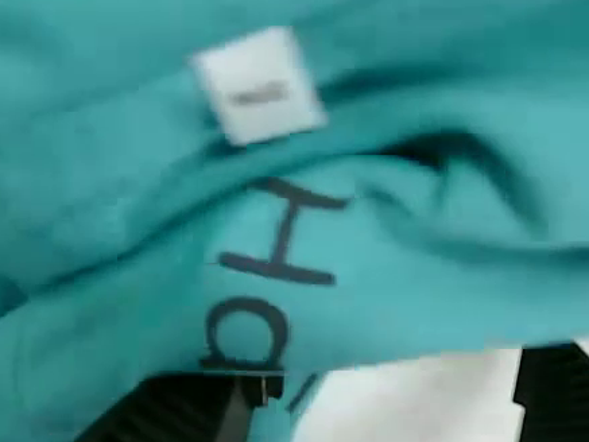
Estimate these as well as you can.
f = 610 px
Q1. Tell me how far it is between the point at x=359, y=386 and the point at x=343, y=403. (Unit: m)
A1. around 0.006m

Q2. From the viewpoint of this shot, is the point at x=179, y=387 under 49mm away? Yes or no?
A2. no

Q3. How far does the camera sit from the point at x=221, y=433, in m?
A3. around 0.096m

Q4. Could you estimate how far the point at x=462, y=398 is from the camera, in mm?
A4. around 143mm

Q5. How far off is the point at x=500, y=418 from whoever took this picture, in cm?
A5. around 14.5cm

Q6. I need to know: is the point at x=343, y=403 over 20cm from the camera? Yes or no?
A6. no

